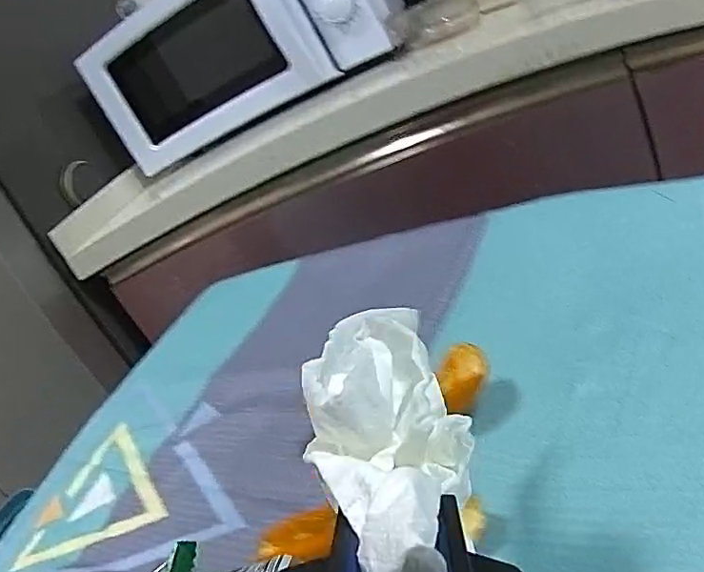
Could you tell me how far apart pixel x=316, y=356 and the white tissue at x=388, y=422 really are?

23.1 cm

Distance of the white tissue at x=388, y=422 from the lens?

11.7 cm

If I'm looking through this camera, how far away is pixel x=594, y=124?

54.4 cm

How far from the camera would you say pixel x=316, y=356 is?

34.7 cm

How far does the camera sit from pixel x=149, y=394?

42.5 cm

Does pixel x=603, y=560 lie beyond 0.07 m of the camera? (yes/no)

yes

